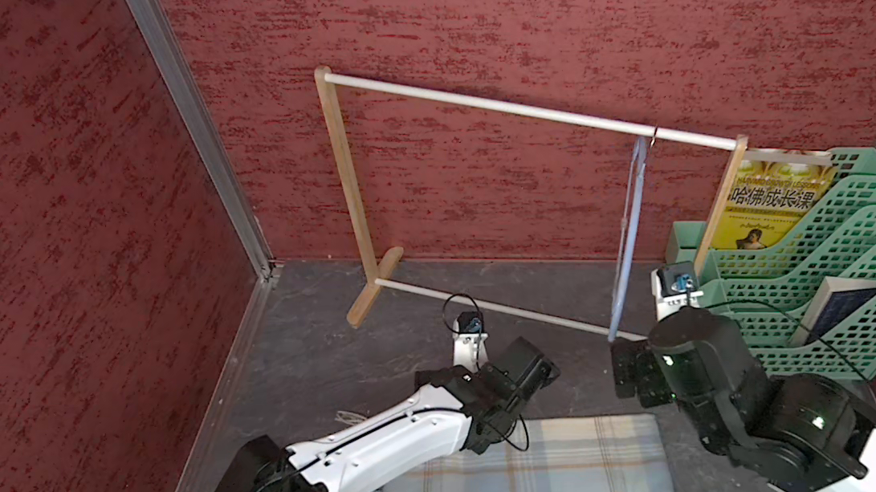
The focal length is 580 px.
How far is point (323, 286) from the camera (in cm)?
119.5
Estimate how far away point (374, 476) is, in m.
0.513
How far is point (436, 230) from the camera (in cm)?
121.3
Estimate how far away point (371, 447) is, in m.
0.514
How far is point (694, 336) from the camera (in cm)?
46.1
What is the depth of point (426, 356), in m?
1.088
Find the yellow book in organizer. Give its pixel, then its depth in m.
(752, 218), 1.113 m
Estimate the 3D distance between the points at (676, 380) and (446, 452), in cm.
25.0
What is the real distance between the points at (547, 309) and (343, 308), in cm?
40.4
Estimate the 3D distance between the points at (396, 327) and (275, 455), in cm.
67.3
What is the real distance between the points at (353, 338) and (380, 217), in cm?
25.7
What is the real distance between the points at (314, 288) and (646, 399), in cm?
81.6
